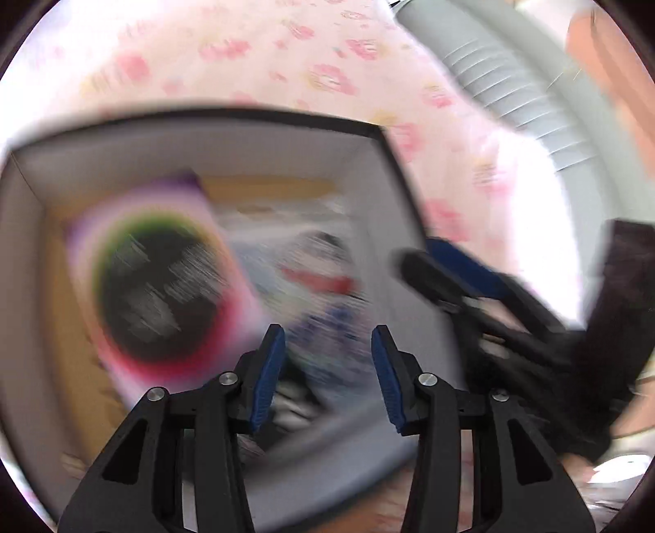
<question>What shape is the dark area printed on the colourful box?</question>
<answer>Round, roughly a circle</answer>
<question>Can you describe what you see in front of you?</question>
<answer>Below my gripper is an open grey container with a dark rim, holding a colourful box and a flat packet with a cartoon-like print. Behind it is pink patterned fabric and a pale grey-green padded surface, and another black mechanical gripper reaches in from the right. The view is rather blurry apart from my own gripper's jaws.</answer>
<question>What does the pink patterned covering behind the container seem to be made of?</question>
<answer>Fabric</answer>
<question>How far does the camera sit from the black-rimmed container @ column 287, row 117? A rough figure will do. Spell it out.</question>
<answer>Fifteen centimetres</answer>
